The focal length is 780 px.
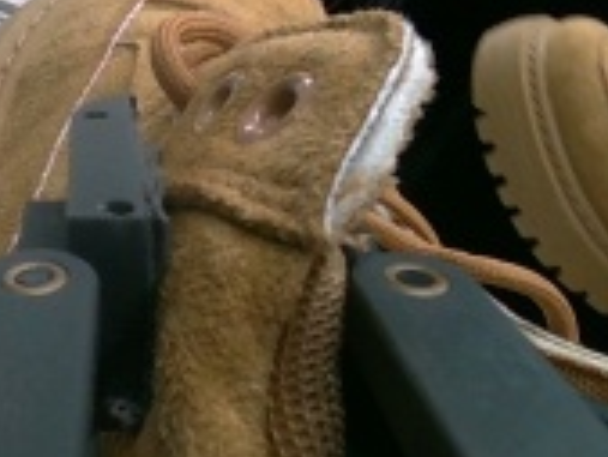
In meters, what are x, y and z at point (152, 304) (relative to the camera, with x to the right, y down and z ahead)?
(-0.017, 0.008, 0.085)

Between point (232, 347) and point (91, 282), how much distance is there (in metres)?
0.017

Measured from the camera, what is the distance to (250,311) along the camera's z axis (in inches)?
3.29

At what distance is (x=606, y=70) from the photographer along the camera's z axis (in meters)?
0.378

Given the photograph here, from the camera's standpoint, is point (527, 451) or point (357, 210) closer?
point (527, 451)

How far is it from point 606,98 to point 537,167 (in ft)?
0.132

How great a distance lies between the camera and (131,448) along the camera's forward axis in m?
0.083

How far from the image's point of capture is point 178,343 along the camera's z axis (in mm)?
84

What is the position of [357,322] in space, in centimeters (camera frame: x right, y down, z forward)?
(0.5, 0.9, 8.1)

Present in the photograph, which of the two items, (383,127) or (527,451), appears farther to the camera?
(383,127)

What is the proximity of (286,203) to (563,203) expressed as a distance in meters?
0.318

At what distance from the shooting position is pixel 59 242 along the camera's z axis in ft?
0.281

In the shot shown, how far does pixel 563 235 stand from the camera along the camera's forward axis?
386 mm

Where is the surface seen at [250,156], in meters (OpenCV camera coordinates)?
(-0.007, -0.008, 0.092)

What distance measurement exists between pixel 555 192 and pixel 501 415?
33.3cm

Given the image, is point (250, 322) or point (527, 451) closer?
point (527, 451)

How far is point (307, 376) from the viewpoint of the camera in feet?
0.269

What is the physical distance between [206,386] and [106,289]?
0.048 feet

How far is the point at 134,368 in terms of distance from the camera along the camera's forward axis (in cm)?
8.4

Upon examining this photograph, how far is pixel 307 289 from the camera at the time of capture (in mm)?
84

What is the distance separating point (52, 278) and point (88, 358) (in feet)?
0.045
